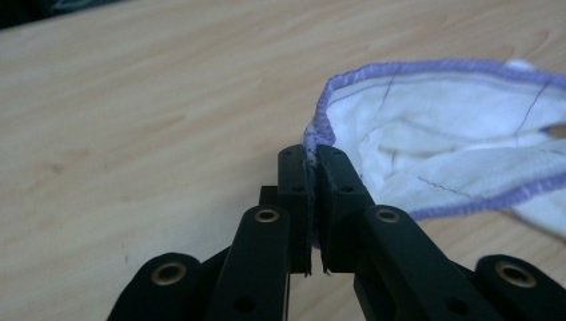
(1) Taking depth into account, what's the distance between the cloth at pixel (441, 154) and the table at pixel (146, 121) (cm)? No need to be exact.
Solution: about 22 cm
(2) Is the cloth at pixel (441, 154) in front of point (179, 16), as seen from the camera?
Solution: yep
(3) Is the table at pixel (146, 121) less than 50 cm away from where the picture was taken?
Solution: yep
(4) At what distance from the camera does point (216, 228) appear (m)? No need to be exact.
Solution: about 0.18 m
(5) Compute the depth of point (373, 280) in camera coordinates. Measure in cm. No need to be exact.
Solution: about 7 cm
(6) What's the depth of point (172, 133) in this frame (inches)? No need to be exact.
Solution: about 9 in
